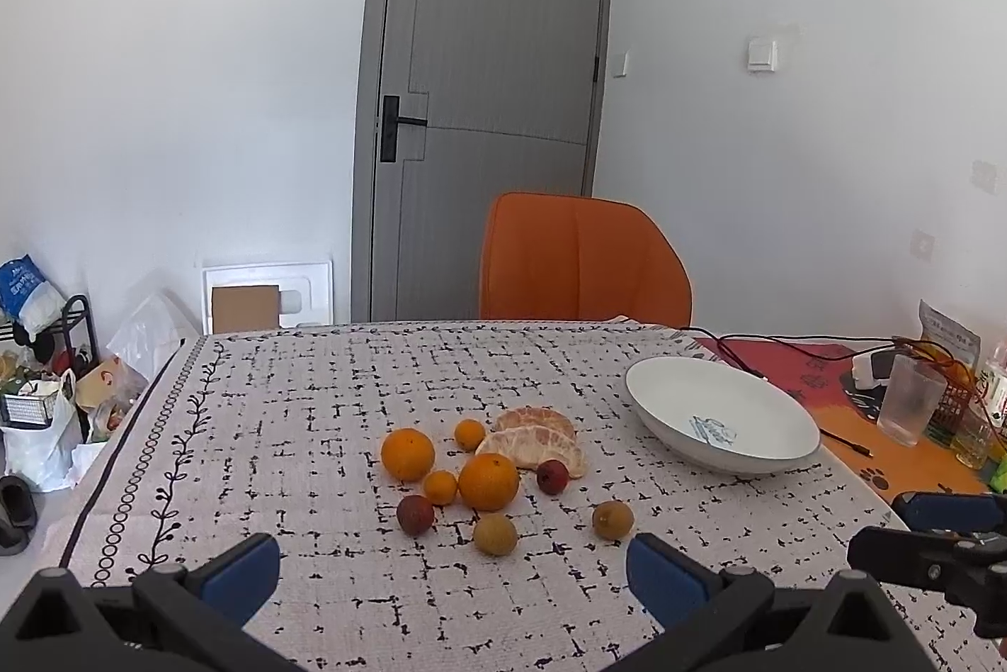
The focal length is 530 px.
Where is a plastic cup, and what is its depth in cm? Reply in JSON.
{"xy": [899, 423], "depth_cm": 50.3}
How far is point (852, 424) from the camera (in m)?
0.538
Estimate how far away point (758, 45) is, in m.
0.907
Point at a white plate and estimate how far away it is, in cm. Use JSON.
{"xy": [726, 420], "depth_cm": 49.3}
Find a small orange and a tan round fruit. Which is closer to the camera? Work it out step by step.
Small orange: at (408, 452), depth ≈ 37.2 cm
Tan round fruit: at (494, 535), depth ≈ 31.7 cm
Depths: 31.7 < 37.2
Closer to the camera: tan round fruit
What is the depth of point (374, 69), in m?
1.456
